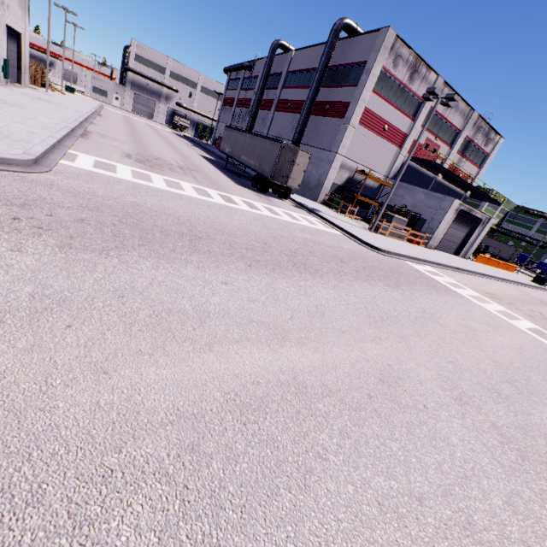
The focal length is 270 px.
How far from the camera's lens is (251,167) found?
23.4 meters

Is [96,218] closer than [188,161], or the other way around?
[96,218]

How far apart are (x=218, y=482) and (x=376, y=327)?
5.29 metres

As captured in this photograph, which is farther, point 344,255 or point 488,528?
point 344,255

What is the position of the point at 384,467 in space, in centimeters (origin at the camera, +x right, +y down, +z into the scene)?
(134, 235, 331)

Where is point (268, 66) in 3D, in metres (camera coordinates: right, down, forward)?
(-0.63, -27.66, 36.50)

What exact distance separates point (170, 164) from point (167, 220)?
38.8 ft

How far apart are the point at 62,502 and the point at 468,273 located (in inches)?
1043

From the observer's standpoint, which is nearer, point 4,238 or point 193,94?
point 4,238

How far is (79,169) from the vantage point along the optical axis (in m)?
9.80

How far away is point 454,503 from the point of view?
3.21 m

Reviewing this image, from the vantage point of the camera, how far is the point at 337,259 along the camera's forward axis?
11.4 m

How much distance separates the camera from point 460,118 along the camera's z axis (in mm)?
30859

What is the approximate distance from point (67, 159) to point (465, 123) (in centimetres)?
3896

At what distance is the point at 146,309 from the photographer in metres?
4.34

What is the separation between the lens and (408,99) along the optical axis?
87.9 ft

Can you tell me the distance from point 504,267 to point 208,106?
257ft

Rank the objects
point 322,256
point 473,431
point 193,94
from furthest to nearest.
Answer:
point 193,94
point 322,256
point 473,431

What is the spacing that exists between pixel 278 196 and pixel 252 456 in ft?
71.7

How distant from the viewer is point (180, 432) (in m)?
2.83

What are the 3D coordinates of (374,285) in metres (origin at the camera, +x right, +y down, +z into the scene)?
(3.73, 0.42, 10.06)

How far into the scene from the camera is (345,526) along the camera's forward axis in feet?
8.50

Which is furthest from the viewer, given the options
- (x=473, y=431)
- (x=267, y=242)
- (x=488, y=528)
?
(x=267, y=242)
